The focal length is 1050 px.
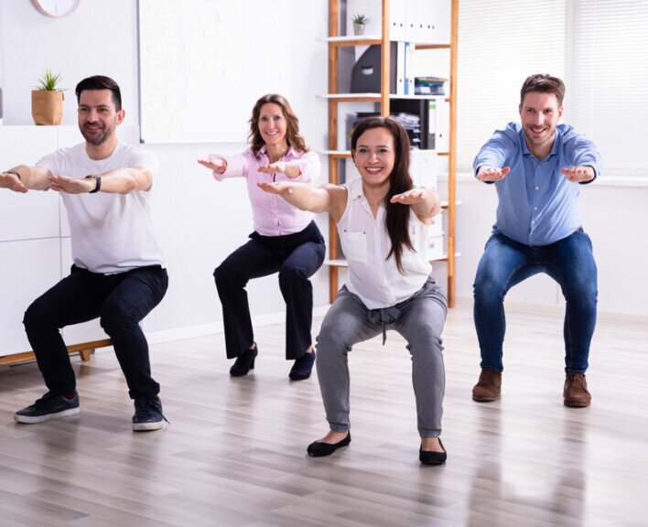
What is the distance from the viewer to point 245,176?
183 inches

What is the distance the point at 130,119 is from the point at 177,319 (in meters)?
1.07

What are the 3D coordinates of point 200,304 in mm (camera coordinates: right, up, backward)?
(-657, -217, -5621)

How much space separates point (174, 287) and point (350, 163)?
57.1 inches

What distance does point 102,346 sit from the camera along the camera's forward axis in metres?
4.84

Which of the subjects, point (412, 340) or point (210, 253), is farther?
point (210, 253)

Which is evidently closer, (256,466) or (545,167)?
(256,466)

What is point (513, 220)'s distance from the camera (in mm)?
4148

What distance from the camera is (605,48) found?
625 centimetres

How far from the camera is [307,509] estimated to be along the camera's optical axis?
110 inches

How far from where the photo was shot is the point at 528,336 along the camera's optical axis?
5570 mm

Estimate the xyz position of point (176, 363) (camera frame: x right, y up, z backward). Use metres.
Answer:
(-0.68, -0.46, -4.86)

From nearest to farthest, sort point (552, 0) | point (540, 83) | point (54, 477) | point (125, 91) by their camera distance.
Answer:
point (54, 477)
point (540, 83)
point (125, 91)
point (552, 0)

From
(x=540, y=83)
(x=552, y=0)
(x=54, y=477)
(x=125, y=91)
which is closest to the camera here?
(x=54, y=477)

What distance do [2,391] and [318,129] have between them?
8.73ft

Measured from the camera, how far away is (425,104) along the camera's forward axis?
6.30 m

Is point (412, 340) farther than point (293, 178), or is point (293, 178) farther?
point (293, 178)

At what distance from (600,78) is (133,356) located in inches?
148

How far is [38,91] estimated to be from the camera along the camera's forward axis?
14.8ft

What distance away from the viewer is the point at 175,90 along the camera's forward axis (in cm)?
532

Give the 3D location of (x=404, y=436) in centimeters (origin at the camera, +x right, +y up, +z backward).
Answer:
(27, -59, -356)

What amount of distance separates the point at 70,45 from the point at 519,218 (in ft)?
7.29

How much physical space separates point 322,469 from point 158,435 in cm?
71
